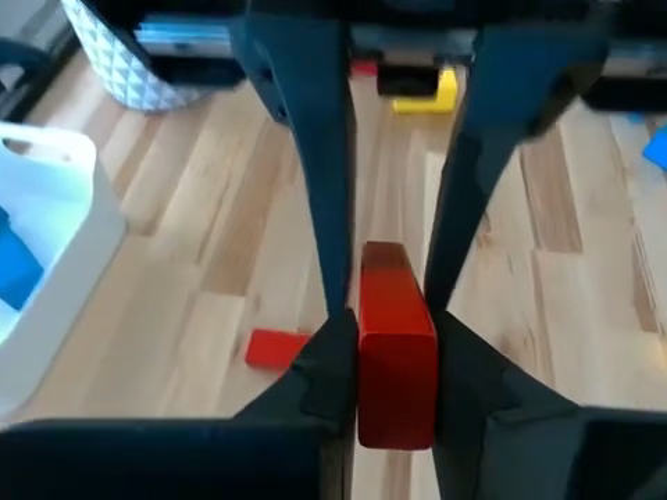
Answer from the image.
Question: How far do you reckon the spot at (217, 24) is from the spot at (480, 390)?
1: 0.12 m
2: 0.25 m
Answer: 1

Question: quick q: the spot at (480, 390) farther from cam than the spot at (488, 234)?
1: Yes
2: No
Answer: 2

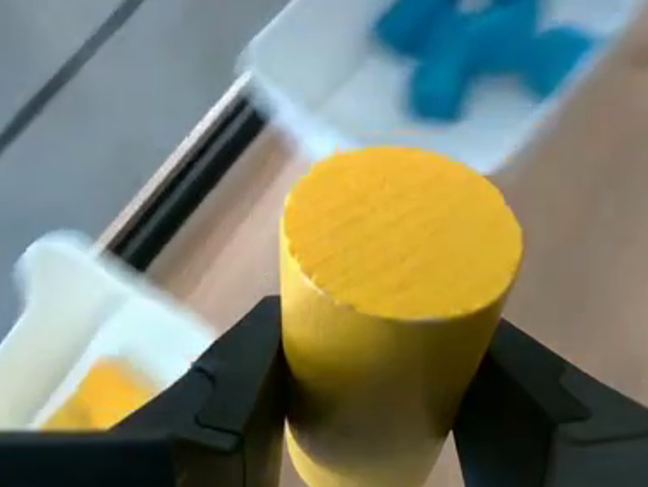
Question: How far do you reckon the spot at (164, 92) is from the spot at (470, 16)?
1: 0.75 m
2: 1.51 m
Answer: 2

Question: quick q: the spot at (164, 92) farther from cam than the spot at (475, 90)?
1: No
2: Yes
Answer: 2

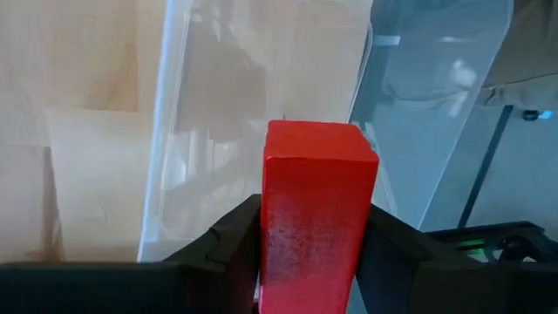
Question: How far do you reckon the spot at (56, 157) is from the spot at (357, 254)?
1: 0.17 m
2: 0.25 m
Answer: 1

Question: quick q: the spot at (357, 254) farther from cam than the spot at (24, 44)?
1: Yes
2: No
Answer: 2

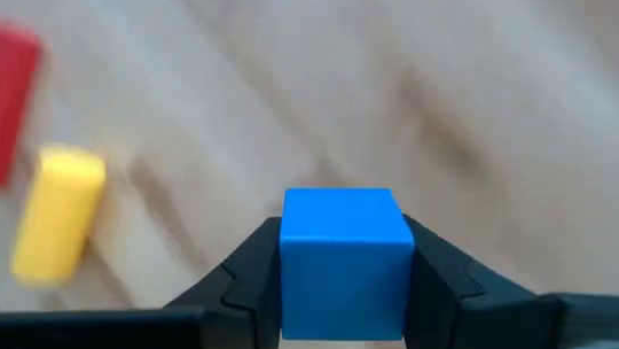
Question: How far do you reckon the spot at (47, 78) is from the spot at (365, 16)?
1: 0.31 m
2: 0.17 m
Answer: 2

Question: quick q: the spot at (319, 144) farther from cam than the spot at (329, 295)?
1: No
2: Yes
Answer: 2

